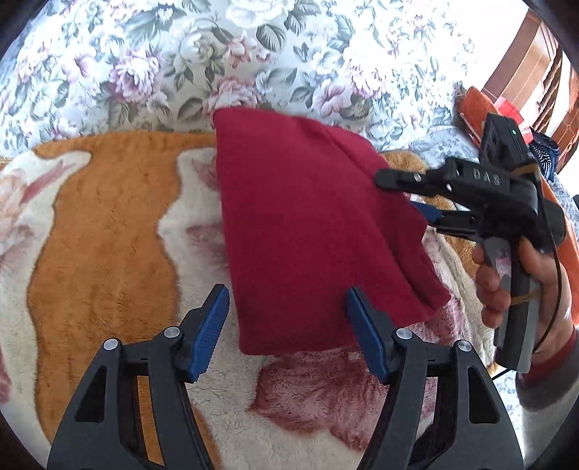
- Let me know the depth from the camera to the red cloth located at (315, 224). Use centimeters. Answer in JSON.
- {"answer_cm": 14.2}
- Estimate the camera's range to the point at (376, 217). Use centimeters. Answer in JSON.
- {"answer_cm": 15.7}
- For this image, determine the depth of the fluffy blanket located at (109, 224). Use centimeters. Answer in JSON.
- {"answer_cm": 15.3}
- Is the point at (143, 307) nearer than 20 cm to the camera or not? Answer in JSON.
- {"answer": true}
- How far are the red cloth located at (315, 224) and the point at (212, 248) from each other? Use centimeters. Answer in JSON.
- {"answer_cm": 8.8}
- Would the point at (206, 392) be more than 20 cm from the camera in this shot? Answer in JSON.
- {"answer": false}
